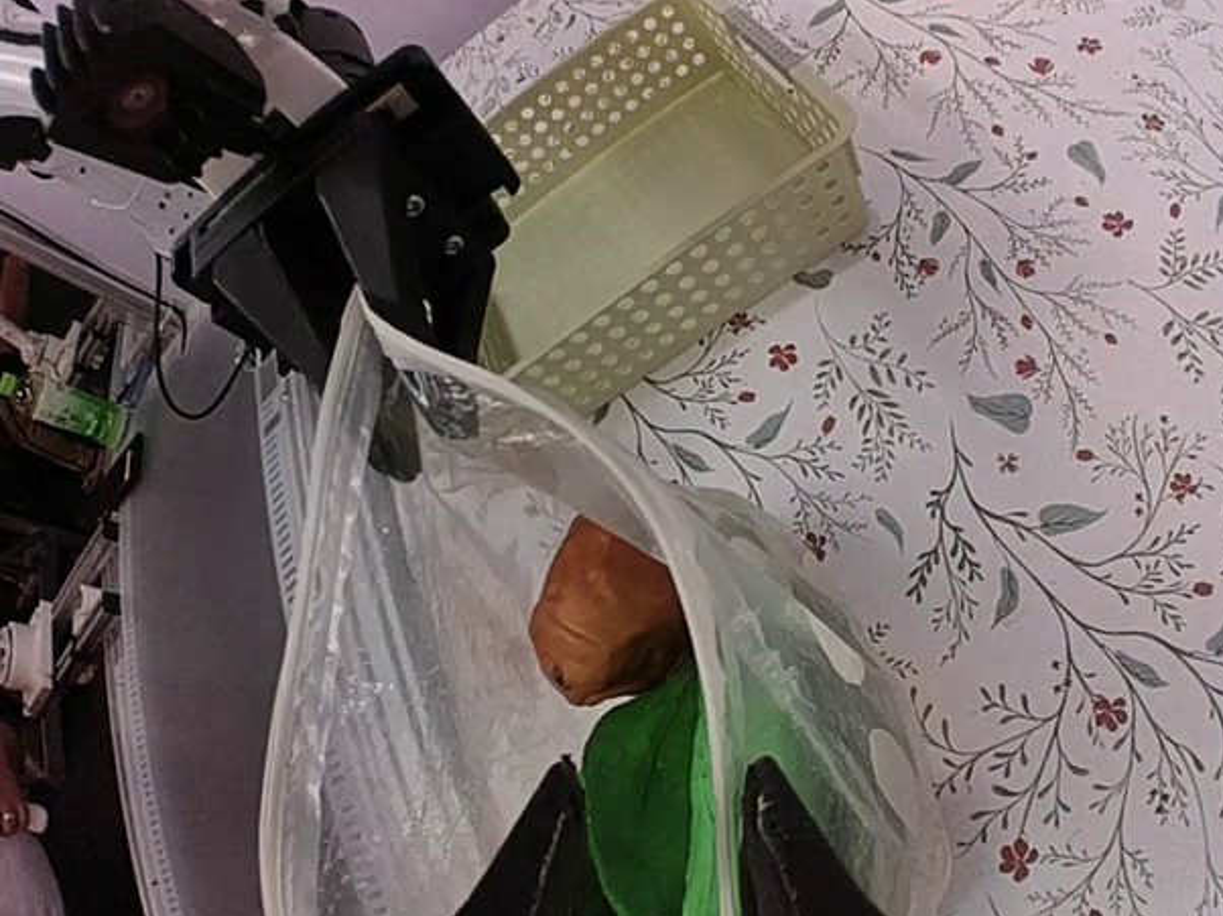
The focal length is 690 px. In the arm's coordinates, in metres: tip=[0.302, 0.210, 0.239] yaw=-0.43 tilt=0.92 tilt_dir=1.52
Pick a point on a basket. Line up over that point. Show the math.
Basket: at (683, 157)
Spot straight below the gripper: (884, 717)
Offset right in the image ~ -0.083 m
Offset up in the image ~ 0.357 m
Image right, in the arm's axes = (cos(yaw), sin(yaw)) = (cos(-0.43), sin(-0.43)) = (0.909, -0.417)
Image up, in the arm's axes = (-sin(yaw), cos(yaw)) = (0.417, 0.909)
Move = offset right * image right + offset up * image up = -0.083 * (0.909, -0.417) + 0.357 * (0.417, 0.909) = (0.073, 0.359) m
Target = tip + move = (0.302, 0.210) + (0.073, 0.359) = (0.375, 0.569) m
Distance to move = sqrt(0.073**2 + 0.359**2) = 0.366 m
Lined up before moving (within 0.02 m)? 0.366 >= 0.02, so no
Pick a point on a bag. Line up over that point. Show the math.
Bag: at (421, 726)
Spot straight below the gripper: (884, 717)
Offset right in the image ~ -0.285 m
Offset up in the image ~ -0.005 m
Image right, in the arm's axes = (cos(yaw), sin(yaw)) = (cos(-0.43), sin(-0.43)) = (0.909, -0.417)
Image up, in the arm's axes = (-sin(yaw), cos(yaw)) = (0.417, 0.909)
Move = offset right * image right + offset up * image up = -0.285 * (0.909, -0.417) + (-0.005) * (0.417, 0.909) = (-0.261, 0.114) m
Target = tip + move = (0.302, 0.210) + (-0.261, 0.114) = (0.041, 0.324) m
Distance to move = sqrt((-0.261)**2 + 0.114**2) = 0.285 m
Lined up before moving (within 0.02 m)? 0.285 >= 0.02, so no
